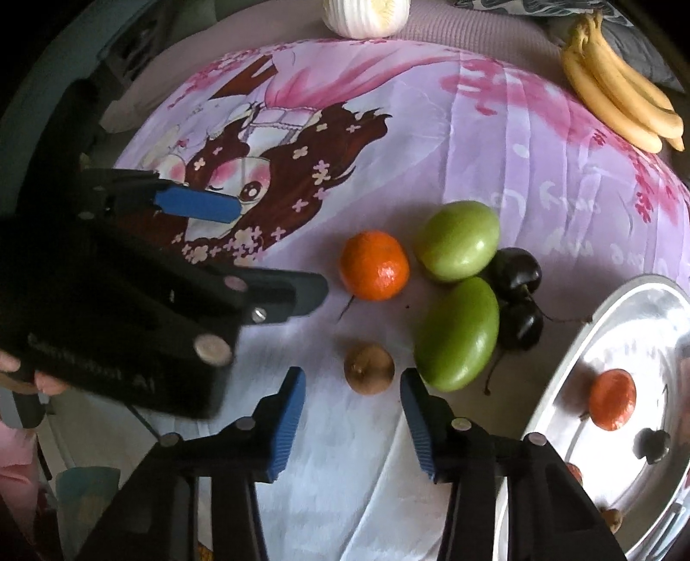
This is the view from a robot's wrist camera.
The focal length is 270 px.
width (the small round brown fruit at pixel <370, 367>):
2.4 cm
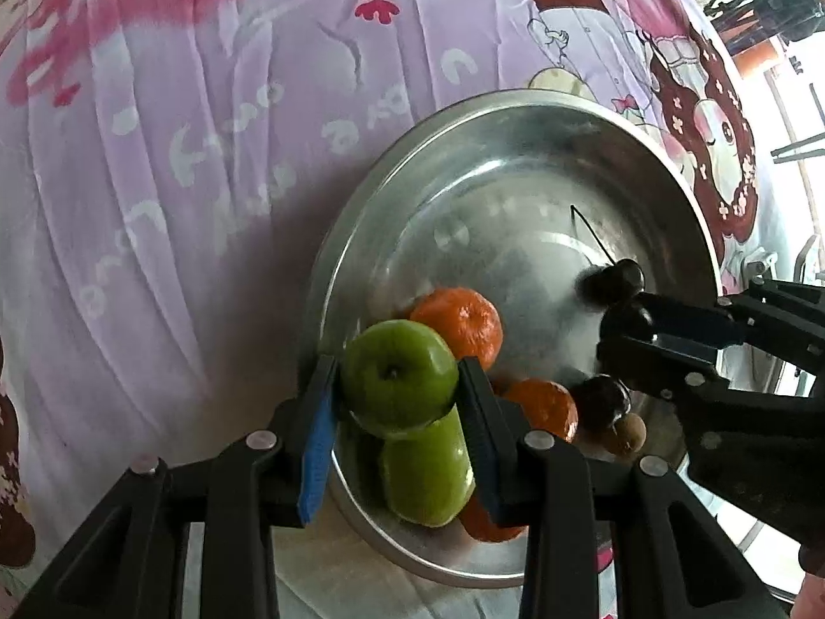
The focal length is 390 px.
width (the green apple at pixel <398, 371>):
3.5 cm
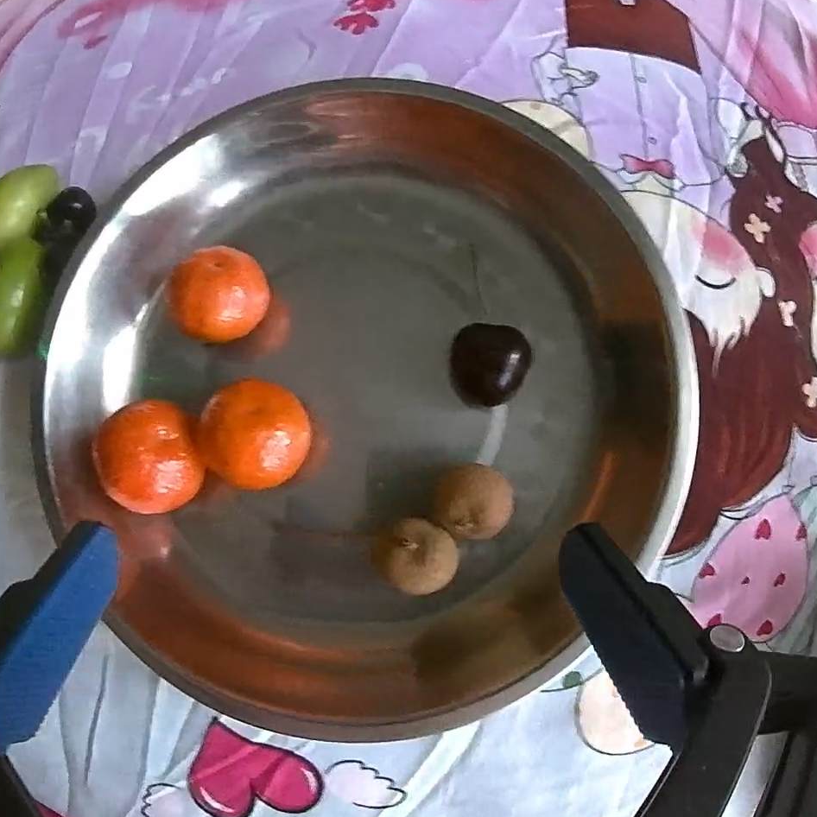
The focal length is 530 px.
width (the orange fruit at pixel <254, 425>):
3.6 cm
